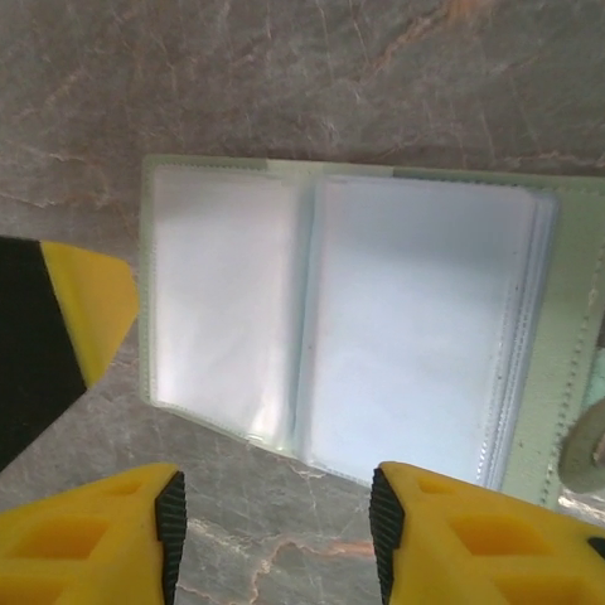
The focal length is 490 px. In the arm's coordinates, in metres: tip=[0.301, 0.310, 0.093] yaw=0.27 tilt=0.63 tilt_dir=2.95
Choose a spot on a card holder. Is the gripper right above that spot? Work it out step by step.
Card holder: pixel (396, 314)
Spot straight below the gripper: (397, 381)
Offset right in the picture ≈ -0.001 m
Offset up in the picture ≈ 0.021 m
Picture right, in the arm's axes = (cos(yaw), sin(yaw)) = (cos(0.27), sin(0.27)) = (0.964, 0.267)
Picture up, in the arm's axes = (-sin(yaw), cos(yaw)) = (-0.267, 0.964)
Move = offset right * picture right + offset up * picture up = -0.001 * (0.964, 0.267) + 0.021 * (-0.267, 0.964) = (-0.007, 0.020) m
Target = tip + move = (0.301, 0.310) + (-0.007, 0.020) = (0.294, 0.330) m
Length of the move = sqrt((-0.007)^2 + 0.020^2) = 0.021 m
Lined up (within 0.02 m)? 0.021 >= 0.02, so no
